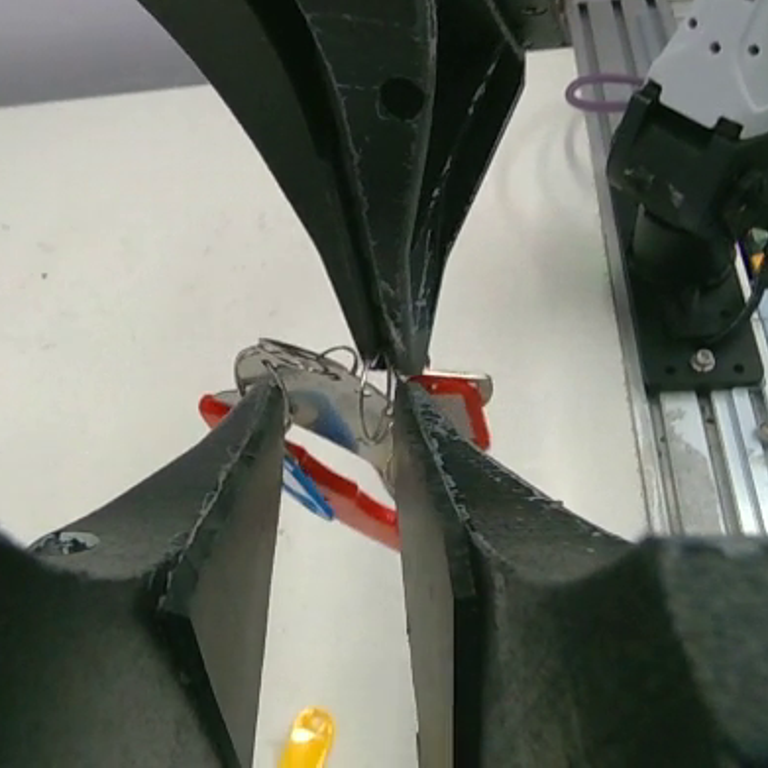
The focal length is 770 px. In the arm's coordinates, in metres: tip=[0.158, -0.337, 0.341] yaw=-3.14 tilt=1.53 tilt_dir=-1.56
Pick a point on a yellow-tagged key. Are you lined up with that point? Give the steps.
Yellow-tagged key: at (311, 737)
Where the gripper would land if lowered straight down: (462, 709)
Offset right in the image ~ -0.079 m
Offset up in the image ~ -0.012 m
Image right, in the arm's axes = (cos(yaw), sin(yaw)) = (cos(-3.14), sin(-3.14)) = (-1.000, -0.002)
Image up, in the arm's axes = (-sin(yaw), cos(yaw)) = (0.002, -1.000)
Move = offset right * image right + offset up * image up = -0.079 * (-1.000, -0.002) + (-0.012) * (0.002, -1.000) = (0.079, 0.012) m
Goal = tip + move = (0.158, -0.337) + (0.079, 0.012) = (0.237, -0.325) m
Distance to move = sqrt(0.079**2 + 0.012**2) = 0.080 m
Lined up (within 0.02 m)? 0.080 >= 0.02, so no
